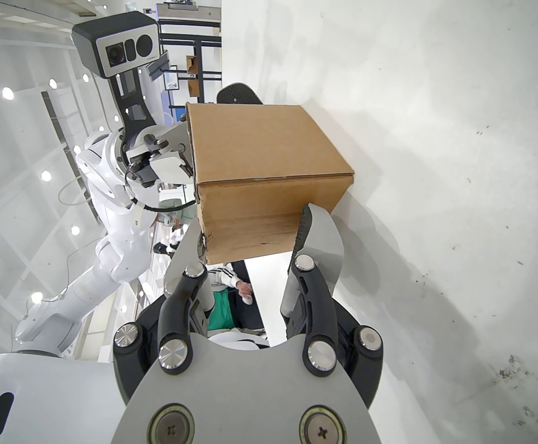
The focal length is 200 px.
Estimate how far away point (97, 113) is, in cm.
447.7
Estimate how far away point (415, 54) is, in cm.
6.2
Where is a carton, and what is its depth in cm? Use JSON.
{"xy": [269, 147], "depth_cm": 10.2}
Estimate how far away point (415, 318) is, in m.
0.076
